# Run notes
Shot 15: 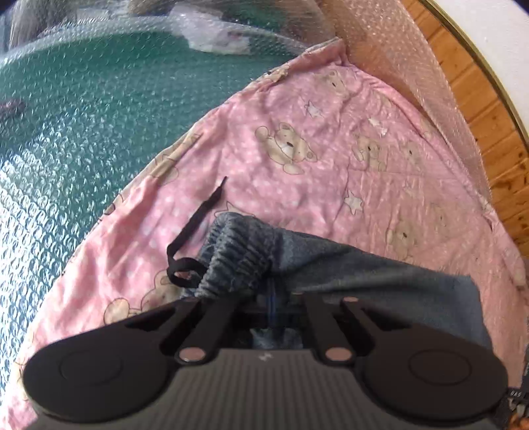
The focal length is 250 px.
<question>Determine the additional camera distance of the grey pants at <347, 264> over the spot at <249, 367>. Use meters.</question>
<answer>0.120</answer>
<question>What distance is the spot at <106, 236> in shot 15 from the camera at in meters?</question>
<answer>0.126</answer>
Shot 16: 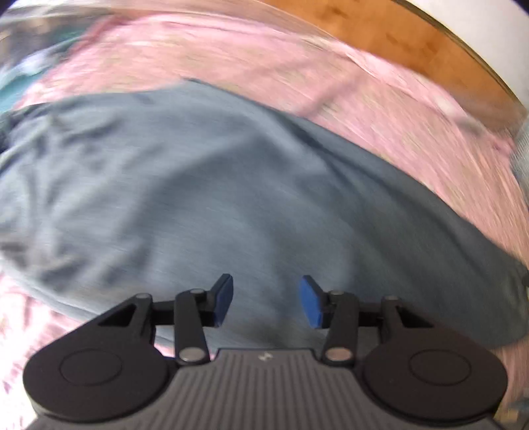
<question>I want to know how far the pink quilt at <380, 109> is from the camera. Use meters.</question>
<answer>0.390</answer>
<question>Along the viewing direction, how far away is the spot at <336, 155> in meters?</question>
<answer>0.272</answer>
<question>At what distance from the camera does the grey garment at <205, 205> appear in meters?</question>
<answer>0.214</answer>
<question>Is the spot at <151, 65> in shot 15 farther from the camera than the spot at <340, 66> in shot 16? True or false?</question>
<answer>False</answer>
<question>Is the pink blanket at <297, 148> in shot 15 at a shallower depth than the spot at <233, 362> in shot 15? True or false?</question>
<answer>False</answer>
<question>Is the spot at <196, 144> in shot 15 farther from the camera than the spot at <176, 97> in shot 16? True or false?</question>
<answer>False</answer>
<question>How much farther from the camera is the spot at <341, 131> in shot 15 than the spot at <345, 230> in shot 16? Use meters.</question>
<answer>0.047</answer>
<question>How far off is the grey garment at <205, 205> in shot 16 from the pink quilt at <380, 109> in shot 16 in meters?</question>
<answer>0.376</answer>
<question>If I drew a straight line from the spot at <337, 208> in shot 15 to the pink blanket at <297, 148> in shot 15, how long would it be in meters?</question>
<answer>0.070</answer>
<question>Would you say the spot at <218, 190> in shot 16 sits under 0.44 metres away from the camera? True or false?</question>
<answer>True</answer>
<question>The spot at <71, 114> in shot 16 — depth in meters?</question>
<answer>0.215</answer>
